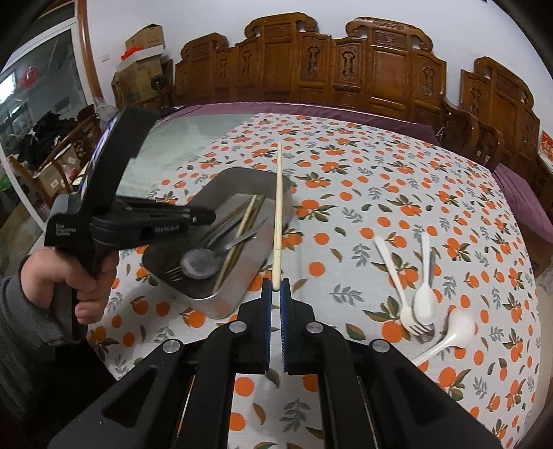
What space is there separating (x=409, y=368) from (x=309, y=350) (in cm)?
3.7

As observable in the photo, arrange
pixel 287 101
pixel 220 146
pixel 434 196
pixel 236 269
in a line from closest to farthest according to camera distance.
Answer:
pixel 236 269 → pixel 434 196 → pixel 220 146 → pixel 287 101

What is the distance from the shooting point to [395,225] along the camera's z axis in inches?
11.30

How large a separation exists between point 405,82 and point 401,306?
4.089 feet

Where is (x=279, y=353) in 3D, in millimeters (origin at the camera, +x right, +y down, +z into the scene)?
(4, 120, 189)

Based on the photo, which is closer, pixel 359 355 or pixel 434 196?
pixel 359 355

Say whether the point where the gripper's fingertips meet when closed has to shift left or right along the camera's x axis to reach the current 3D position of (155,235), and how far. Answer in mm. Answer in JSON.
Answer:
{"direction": "left", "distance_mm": 87}

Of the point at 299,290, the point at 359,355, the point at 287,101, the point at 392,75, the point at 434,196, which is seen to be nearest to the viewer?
the point at 359,355

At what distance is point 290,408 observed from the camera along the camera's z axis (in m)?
0.149

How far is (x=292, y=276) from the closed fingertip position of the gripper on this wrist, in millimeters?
122

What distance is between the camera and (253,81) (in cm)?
120.6

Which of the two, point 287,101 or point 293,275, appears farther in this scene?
point 287,101

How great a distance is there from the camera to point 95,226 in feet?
0.334

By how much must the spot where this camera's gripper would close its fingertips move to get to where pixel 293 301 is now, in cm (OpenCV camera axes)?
(0.8, -0.4, -3.1)

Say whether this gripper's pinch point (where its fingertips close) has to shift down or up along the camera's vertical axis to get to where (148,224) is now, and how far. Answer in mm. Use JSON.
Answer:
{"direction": "up", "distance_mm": 42}

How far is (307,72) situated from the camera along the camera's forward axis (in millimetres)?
1025

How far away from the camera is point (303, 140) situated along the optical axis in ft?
1.626

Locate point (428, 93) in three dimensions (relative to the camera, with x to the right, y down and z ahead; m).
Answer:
(0.854, -0.781, 0.758)

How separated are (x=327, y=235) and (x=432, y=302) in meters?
0.167

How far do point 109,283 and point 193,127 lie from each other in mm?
715

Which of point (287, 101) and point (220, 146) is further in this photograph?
point (287, 101)

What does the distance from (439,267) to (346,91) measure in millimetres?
1181

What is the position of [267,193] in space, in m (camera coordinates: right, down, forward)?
(-0.012, -0.063, 0.336)

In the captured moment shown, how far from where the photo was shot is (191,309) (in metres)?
0.227

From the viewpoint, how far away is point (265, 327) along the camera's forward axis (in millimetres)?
80

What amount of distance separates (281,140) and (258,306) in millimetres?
491

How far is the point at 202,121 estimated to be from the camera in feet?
2.371
